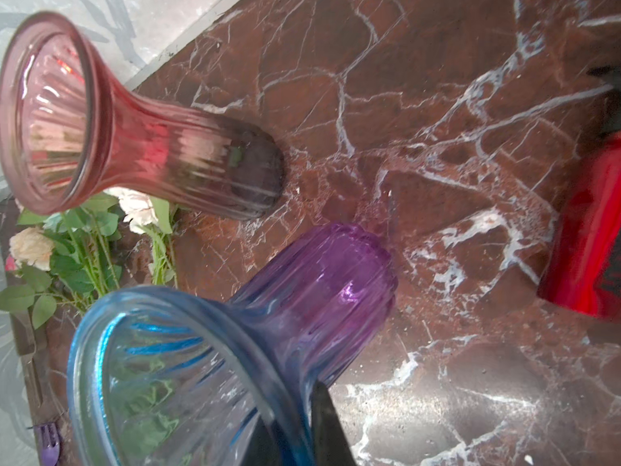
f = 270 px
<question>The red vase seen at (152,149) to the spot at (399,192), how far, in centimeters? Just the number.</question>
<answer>22</answer>
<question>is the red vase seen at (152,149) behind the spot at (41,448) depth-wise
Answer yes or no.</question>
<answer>No.</answer>
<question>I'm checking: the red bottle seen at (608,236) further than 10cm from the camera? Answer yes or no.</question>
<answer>Yes.</answer>
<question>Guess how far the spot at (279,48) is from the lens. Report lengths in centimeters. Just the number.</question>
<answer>32</answer>
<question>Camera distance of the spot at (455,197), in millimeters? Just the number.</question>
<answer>264</answer>
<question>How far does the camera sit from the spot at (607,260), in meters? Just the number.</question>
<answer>0.19</answer>
